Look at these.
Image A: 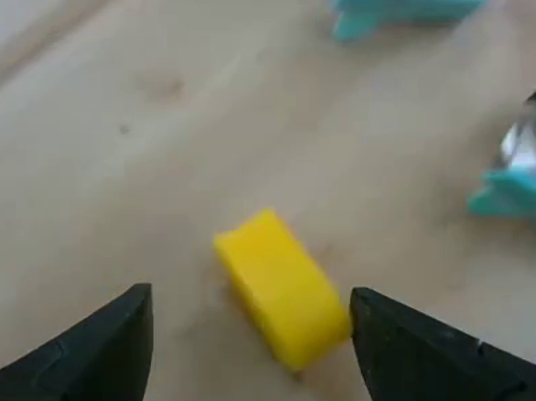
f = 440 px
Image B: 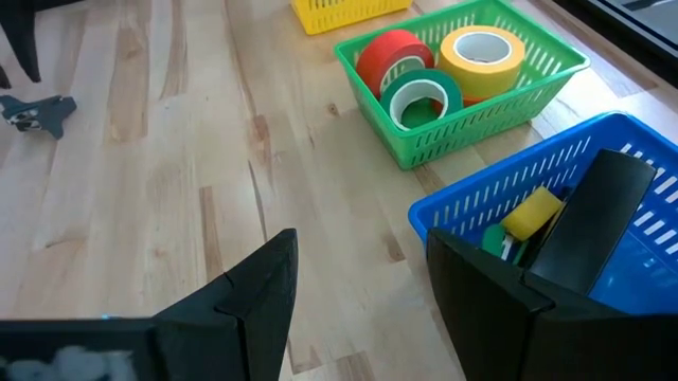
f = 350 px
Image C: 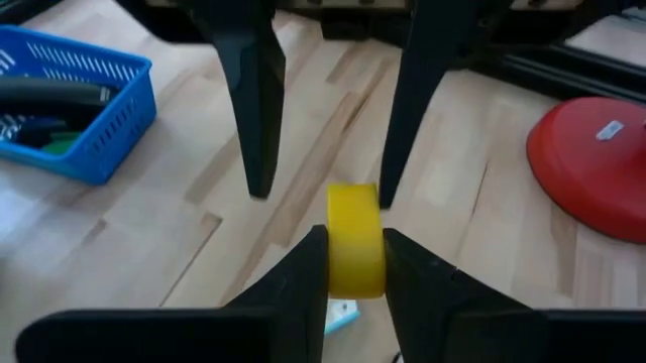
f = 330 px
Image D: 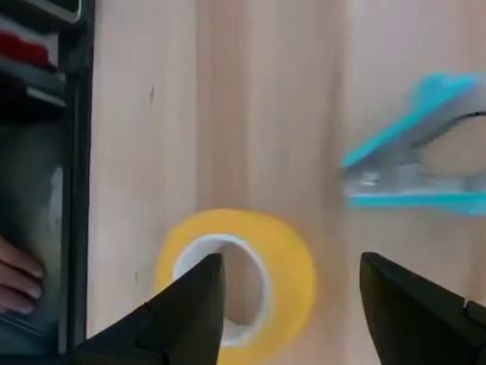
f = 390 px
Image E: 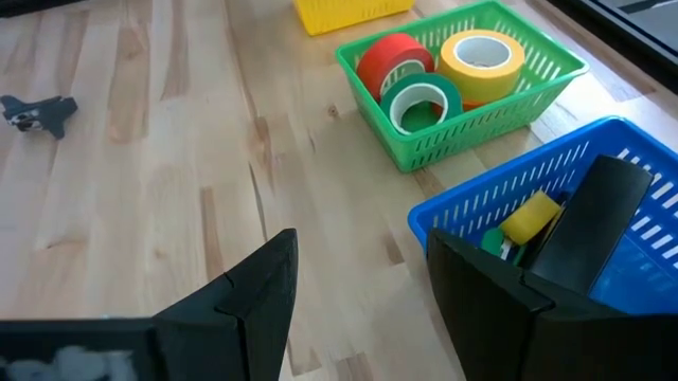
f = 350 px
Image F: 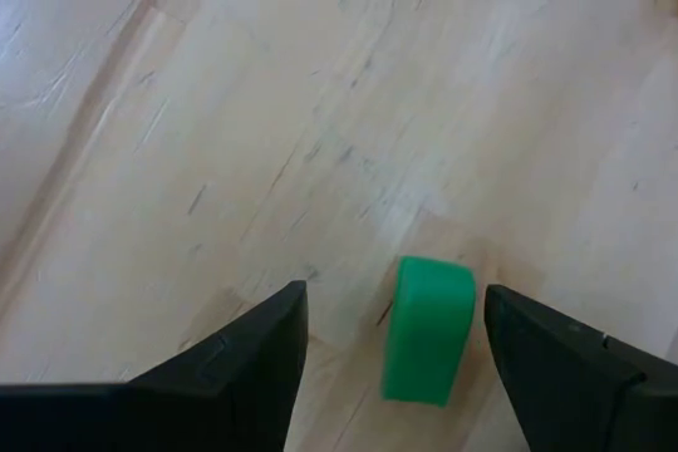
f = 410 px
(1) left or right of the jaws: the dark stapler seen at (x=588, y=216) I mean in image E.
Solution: In the photo, the dark stapler seen at (x=588, y=216) is found to the right of the gripper.
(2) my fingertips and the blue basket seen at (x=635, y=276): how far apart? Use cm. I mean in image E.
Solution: Measured at the fingertips, my distance to the blue basket seen at (x=635, y=276) is 19.8 cm.
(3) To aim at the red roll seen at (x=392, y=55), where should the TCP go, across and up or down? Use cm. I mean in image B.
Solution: The sideways and vertical offset from the gripper's axis to the red roll seen at (x=392, y=55) is 3.1 cm to the right and 5.8 cm up.
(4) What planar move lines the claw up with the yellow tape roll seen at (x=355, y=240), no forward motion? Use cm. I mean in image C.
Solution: To aim the arm at the yellow tape roll seen at (x=355, y=240), jog it 0.1 cm to the left and 0.5 cm up.
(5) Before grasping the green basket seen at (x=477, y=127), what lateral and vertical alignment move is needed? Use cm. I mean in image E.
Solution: For the TCP to aim directly at the green basket seen at (x=477, y=127), the required in-plane correction is 9.0 cm to the right and 1.0 cm up.
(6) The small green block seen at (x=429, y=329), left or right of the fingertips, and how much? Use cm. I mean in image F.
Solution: To line the gripper up with the small green block seen at (x=429, y=329), it needs to move 0.8 cm to the right.
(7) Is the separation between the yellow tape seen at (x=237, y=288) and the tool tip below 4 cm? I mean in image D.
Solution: no
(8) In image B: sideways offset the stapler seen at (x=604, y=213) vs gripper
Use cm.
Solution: The horizontal offset in the image from the tool tip to the stapler seen at (x=604, y=213) is 12.3 cm to the right.
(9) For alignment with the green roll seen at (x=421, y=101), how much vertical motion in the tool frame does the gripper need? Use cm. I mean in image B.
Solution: According to the wrist camera, the green roll seen at (x=421, y=101) sits relative to the claw's center line at 2.3 cm up.
